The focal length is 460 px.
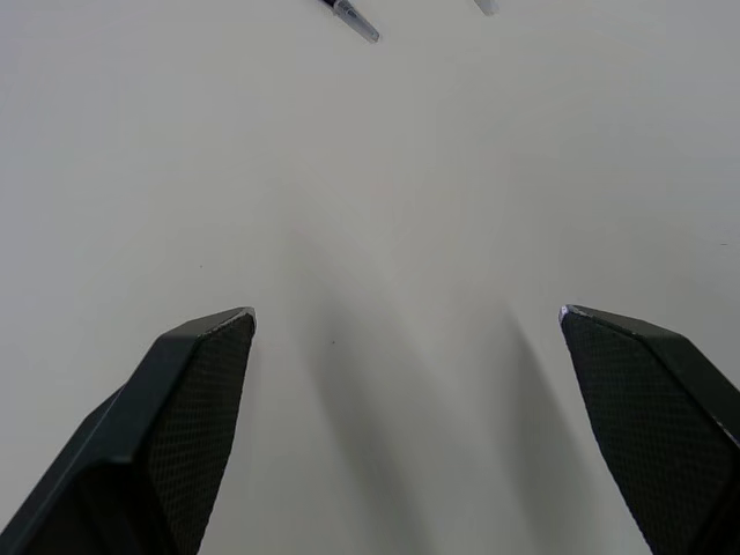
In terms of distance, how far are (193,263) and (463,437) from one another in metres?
0.088

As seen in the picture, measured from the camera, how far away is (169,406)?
6.1cm

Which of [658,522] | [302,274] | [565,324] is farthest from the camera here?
[302,274]

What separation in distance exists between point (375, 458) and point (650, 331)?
66mm

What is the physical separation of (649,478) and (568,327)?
3.6cm

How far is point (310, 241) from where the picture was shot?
133 millimetres

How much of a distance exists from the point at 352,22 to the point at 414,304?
11.5 centimetres

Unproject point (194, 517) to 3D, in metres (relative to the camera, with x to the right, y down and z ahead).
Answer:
(-0.026, 0.036, 0.068)

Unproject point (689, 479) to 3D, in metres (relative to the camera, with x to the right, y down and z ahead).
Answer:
(0.043, 0.027, 0.062)

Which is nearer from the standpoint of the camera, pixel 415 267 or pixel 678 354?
pixel 678 354

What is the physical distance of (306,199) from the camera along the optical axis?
13.9 cm

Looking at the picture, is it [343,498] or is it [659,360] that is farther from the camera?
[343,498]

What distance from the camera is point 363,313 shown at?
0.405 feet

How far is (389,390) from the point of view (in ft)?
0.377

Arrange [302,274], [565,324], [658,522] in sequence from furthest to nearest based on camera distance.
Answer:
[302,274] > [565,324] > [658,522]

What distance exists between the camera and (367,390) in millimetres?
115

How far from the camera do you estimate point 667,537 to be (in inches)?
2.61

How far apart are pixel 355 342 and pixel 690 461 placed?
0.076 m

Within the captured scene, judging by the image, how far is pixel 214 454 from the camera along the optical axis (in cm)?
7.7

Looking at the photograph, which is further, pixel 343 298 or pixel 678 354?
pixel 343 298

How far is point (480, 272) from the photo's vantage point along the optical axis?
125 mm

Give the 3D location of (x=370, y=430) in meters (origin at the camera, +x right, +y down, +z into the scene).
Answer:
(0.000, 0.037, 0.111)

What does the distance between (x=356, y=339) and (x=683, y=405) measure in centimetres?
7.5
